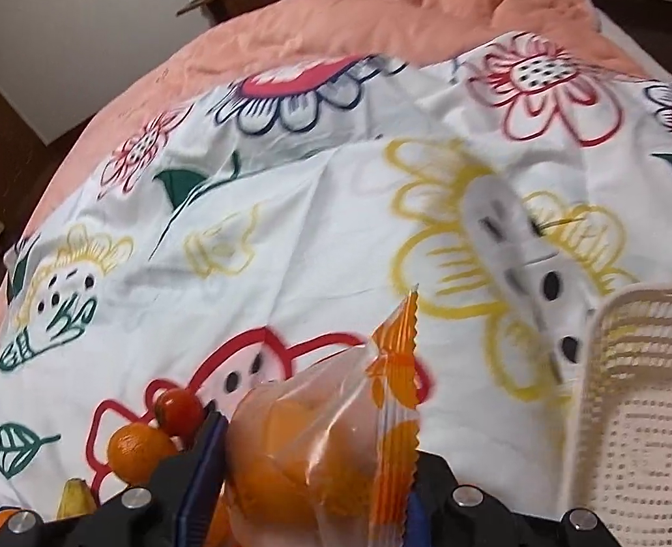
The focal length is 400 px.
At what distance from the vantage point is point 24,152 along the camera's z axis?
277.9 cm

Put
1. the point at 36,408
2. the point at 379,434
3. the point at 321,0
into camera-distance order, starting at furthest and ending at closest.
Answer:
the point at 321,0, the point at 36,408, the point at 379,434

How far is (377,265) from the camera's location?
0.21 metres

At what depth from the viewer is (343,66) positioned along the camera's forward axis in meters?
0.39

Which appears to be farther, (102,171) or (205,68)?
(205,68)

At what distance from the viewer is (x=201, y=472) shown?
0.268 feet

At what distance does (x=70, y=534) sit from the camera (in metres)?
0.06

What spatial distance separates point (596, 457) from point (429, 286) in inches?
5.89

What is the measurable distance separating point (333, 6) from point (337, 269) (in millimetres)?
696

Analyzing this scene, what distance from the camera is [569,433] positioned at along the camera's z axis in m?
0.16

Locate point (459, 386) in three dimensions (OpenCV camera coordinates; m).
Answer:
(0.054, 0.047, 0.161)

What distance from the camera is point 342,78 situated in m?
0.38

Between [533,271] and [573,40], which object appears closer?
[533,271]

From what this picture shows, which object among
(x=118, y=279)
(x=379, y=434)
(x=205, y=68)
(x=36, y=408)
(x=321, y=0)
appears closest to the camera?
(x=379, y=434)

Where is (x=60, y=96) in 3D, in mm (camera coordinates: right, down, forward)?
(-2370, -1664, 2704)

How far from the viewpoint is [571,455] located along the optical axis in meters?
0.15

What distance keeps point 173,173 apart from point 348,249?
1.030 ft

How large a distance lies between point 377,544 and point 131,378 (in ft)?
0.69

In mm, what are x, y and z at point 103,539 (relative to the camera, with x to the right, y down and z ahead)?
(-42, 48, 52)

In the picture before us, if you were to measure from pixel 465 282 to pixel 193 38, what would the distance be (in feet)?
10.04

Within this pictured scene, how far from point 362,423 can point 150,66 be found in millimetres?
3361

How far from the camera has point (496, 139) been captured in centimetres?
34.8

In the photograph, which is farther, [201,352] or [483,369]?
[201,352]
